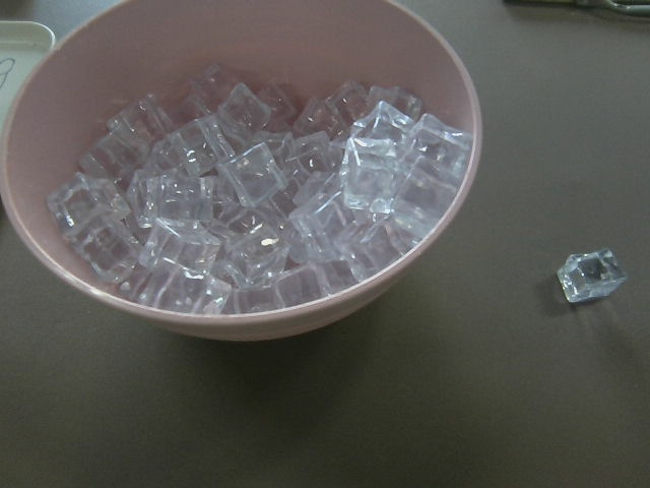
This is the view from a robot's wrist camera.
1. Of the spot at pixel 105,357 and the spot at pixel 168,240, which has the smaller depth?
the spot at pixel 168,240
2. How much depth separates the spot at pixel 606,372 from the spot at pixel 20,36, in inches?
4.8 in
3. Where along the depth axis is the spot at pixel 411,78, counting from the camera, in inches?
8.8 in
4. What's the depth of the spot at pixel 252,408 in this frame, in inches?
8.6 in
5. Can you estimate how far the spot at pixel 105,357 is from the spot at pixel 168,240, in inches?
3.0 in
